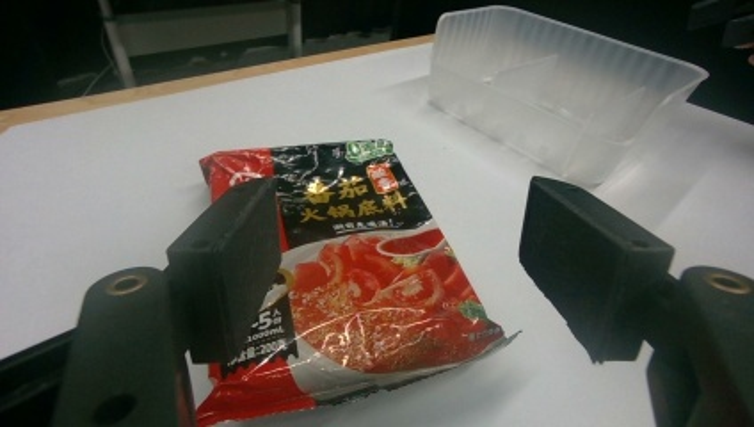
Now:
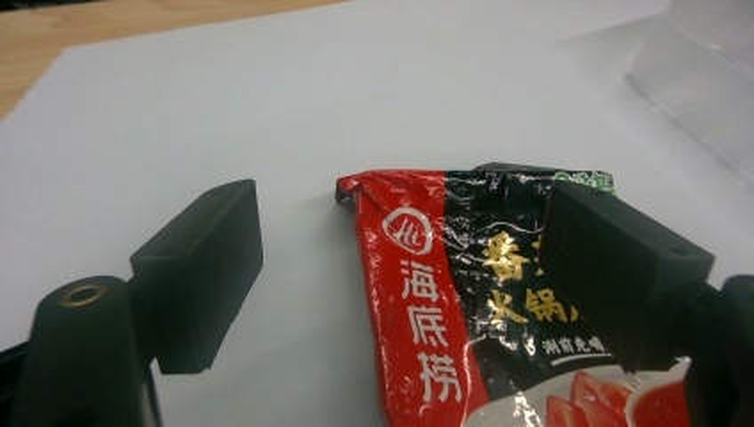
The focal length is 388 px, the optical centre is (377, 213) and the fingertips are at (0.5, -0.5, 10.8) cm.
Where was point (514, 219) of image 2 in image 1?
[324, 172]
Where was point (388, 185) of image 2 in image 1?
[232, 159]
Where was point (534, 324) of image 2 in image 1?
[330, 219]
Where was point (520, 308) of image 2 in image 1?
[322, 214]
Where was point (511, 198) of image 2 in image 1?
[319, 160]
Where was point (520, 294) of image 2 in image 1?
[324, 208]
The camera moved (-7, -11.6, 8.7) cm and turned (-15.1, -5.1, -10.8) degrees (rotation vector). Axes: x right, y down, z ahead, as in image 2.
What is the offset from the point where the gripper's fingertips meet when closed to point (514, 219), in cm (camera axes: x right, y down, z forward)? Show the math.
Match in image 1: (324, 172)
Lens distortion: small
Corrected for the turn = (324, 172) rotated by (15.1, 5.1, 10.8) degrees = (376, 58)
Parallax in y = 58 - 219 = -161 px
Pixels from centre = 58 - 213 = -155 px
Depth = (focal length · move down - pixels from centre · move ahead) / parallax = (388 · (-11.6) - (-155) · 8.7) / (-161) = (-4500.8 - (-1348.5)) / (-161) = -3152.3 / (-161) = 19.6 cm
Right of the camera = (x - centre x) · depth / focal length = (514 - 377) · 19.6 / 388 = 6.9 cm
Down from the camera = (y - centre y) · depth / focal length = (219 - 213) · 19.6 / 388 = 0.3 cm
Offset = (right, down, depth) - fingertips = (6.9, 0.3, 19.6) - (0.5, -0.5, 10.8) = (6.4, 0.8, 8.8) cm
Between the fingers? no
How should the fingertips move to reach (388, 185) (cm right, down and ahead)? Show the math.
Match in image 1: (232, 159)
Lens distortion: small
Corrected for the turn = (232, 159) rotated by (15.1, 5.1, 10.8) degrees = (283, 26)
Parallax in y = 26 - 185 = -159 px
Pixels from centre = 26 - 213 = -187 px
Depth = (focal length · move down - pixels from centre · move ahead) / parallax = (388 · (-11.6) - (-187) · 8.7) / (-159) = (-4500.8 - (-1626.9)) / (-159) = -2873.9 / (-159) = 18.1 cm
Right of the camera = (x - centre x) · depth / focal length = (388 - 377) · 18.1 / 388 = 0.5 cm
Down from the camera = (y - centre y) · depth / focal length = (185 - 213) · 18.1 / 388 = -1.3 cm
Offset = (right, down, depth) - fingertips = (0.5, -1.3, 18.1) - (0.5, -0.5, 10.8) = (0.0, -0.8, 7.3) cm
Between the fingers? no
